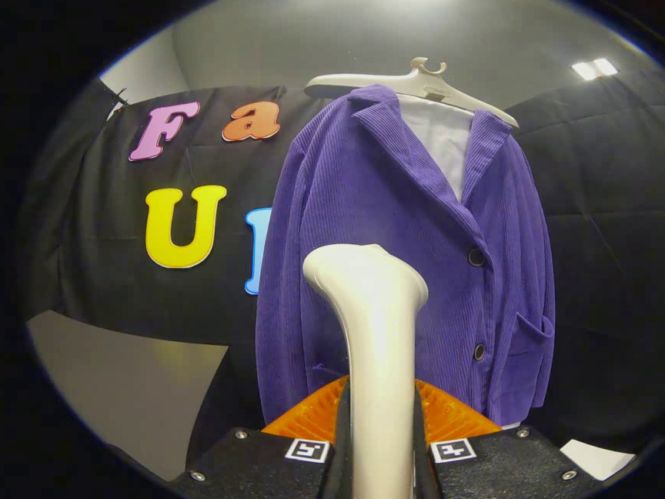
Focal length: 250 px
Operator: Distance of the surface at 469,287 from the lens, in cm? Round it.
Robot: The camera sees the surface at 469,287 at a depth of 23 centimeters.
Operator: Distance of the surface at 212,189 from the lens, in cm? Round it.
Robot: The camera sees the surface at 212,189 at a depth of 77 centimeters.
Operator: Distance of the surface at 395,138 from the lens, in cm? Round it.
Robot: The camera sees the surface at 395,138 at a depth of 24 centimeters.
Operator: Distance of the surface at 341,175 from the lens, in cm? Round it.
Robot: The camera sees the surface at 341,175 at a depth of 25 centimeters.
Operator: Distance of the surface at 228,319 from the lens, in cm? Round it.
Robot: The camera sees the surface at 228,319 at a depth of 72 centimeters.
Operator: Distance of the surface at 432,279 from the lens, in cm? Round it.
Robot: The camera sees the surface at 432,279 at a depth of 24 centimeters.
